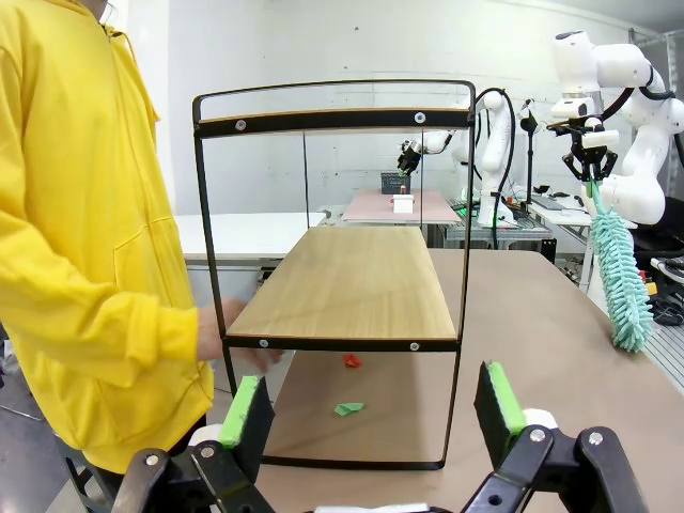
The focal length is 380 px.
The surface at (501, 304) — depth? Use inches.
The surface at (501, 304) is at a depth of 28.9 inches.

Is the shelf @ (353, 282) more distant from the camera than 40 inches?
nope

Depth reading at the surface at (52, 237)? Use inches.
The estimated depth of the surface at (52, 237) from the camera is 13.2 inches.

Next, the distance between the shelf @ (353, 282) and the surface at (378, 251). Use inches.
Going straight from the shelf @ (353, 282) to the surface at (378, 251) covers 4.7 inches.

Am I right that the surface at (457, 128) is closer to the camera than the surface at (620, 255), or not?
yep

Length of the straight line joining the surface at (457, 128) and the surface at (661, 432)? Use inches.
The direct distance between the surface at (457, 128) and the surface at (661, 432) works out to 17.7 inches.

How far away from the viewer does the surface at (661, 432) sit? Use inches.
As far as I can tell, the surface at (661, 432) is 13.6 inches from the camera.

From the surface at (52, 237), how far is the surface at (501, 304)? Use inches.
Between the surface at (52, 237) and the surface at (501, 304), the distance is 29.7 inches.

